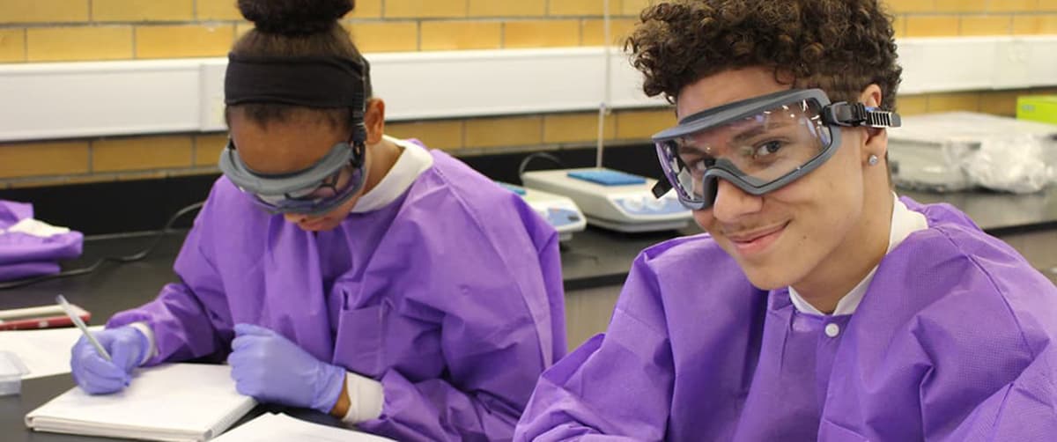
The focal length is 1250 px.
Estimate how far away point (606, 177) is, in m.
3.221
